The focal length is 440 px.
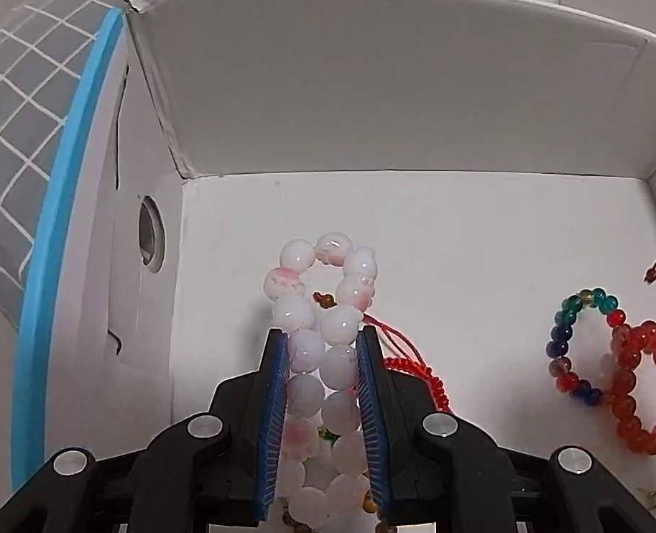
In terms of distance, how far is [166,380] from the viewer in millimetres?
189

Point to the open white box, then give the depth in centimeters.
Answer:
(396, 70), 17.9 centimeters

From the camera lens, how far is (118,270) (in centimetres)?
14.1

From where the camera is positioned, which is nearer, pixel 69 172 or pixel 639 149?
pixel 69 172

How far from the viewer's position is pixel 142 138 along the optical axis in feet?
0.545

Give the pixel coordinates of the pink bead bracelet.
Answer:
(324, 343)

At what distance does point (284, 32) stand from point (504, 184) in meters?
0.163

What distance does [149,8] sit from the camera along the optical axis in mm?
134

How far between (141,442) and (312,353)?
3.44 inches

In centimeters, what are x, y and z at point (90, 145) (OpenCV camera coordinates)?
(-6.9, -3.5, 11.3)

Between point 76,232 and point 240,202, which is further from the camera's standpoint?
point 240,202

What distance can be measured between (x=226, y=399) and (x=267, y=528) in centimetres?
12.4

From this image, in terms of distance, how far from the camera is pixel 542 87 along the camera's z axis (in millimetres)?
189

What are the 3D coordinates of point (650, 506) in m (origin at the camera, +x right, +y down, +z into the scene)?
(0.184, 0.141, 0.175)

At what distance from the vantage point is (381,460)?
0.071 metres

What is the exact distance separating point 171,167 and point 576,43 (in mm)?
210

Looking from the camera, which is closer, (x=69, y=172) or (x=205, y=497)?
(x=205, y=497)

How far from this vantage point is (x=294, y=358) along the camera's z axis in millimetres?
112

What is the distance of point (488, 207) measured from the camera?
244 mm
